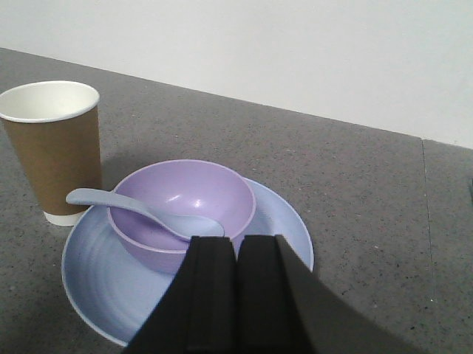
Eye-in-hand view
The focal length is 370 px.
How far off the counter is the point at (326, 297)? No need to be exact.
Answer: about 8 in
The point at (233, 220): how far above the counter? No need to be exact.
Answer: about 1 in
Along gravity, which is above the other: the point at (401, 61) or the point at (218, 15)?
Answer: the point at (218, 15)
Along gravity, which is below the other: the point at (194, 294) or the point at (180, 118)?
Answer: the point at (180, 118)
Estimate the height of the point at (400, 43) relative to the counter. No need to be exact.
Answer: about 5 in
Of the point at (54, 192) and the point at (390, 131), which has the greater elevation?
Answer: the point at (54, 192)
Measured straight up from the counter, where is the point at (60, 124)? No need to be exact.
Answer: about 5 in
